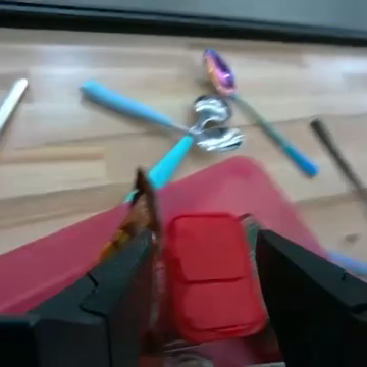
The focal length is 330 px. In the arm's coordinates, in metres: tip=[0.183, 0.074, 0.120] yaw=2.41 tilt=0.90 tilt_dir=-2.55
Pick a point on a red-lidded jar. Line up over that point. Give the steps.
Red-lidded jar: at (205, 275)
Spot straight below the gripper: (160, 284)
Offset right in the image ≈ 0.022 m
Offset up in the image ≈ 0.005 m
Image right, in the arm's axes = (cos(yaw), sin(yaw)) = (cos(2.41), sin(2.41)) = (-0.744, 0.668)
Image up, in the arm's axes = (-sin(yaw), cos(yaw)) = (-0.668, -0.744)
Move = offset right × image right + offset up × image up = 0.022 × (-0.744, 0.668) + 0.005 × (-0.668, -0.744) = (-0.020, 0.011) m
Target = tip + move = (0.183, 0.074) + (-0.020, 0.011) = (0.163, 0.085) m
Distance to move = √((-0.020)² + 0.011²) = 0.023 m
Lined up before the move (within 0.02 m)? 0.023 ≥ 0.02, so no
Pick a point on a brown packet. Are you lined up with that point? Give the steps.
Brown packet: at (139, 208)
Spot straight below the gripper: (160, 284)
Offset right in the image ≈ -0.016 m
Offset up in the image ≈ 0.030 m
Image right, in the arm's axes = (cos(yaw), sin(yaw)) = (cos(2.41), sin(2.41)) = (-0.744, 0.668)
Image up, in the arm's axes = (-sin(yaw), cos(yaw)) = (-0.668, -0.744)
Move = offset right × image right + offset up × image up = -0.016 × (-0.744, 0.668) + 0.030 × (-0.668, -0.744) = (-0.008, -0.033) m
Target = tip + move = (0.183, 0.074) + (-0.008, -0.033) = (0.175, 0.041) m
Distance to move = √((-0.008)² + (-0.033)²) = 0.034 m
Lined up (within 0.02 m)? 0.034 ≥ 0.02, so no
